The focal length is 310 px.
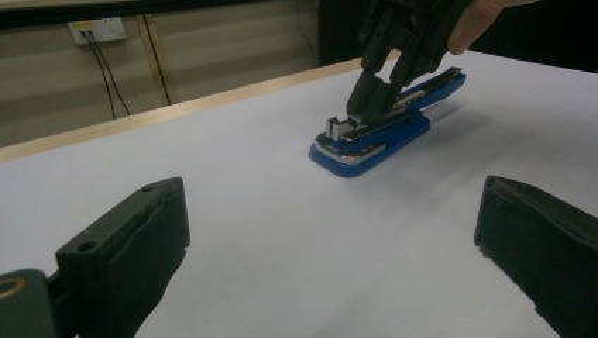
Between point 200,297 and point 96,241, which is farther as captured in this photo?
point 200,297

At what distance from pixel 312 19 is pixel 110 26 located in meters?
1.00

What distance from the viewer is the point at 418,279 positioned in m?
0.18

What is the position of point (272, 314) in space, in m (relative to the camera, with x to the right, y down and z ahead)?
(-0.014, 0.078, 0.163)

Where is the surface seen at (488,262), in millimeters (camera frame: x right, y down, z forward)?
(115, 57, 185)

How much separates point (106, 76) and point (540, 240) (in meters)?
1.46

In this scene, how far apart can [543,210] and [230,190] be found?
21.4cm

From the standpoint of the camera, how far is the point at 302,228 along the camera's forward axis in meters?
0.21

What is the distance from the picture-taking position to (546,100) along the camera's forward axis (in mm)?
375

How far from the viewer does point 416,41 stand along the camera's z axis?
0.23 m

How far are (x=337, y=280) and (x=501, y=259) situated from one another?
109 mm

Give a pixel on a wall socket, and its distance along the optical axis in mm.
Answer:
(98, 28), 1123 mm

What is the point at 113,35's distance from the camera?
1.17 metres

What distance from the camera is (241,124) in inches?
13.63

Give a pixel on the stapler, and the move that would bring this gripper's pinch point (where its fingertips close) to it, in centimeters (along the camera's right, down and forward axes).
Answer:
(370,137), offset (5.4, -3.6, 16.2)

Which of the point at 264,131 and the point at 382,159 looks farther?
the point at 264,131

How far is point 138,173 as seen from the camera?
0.27 meters

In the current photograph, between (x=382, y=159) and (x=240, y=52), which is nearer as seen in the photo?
(x=382, y=159)

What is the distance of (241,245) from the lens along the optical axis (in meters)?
0.20
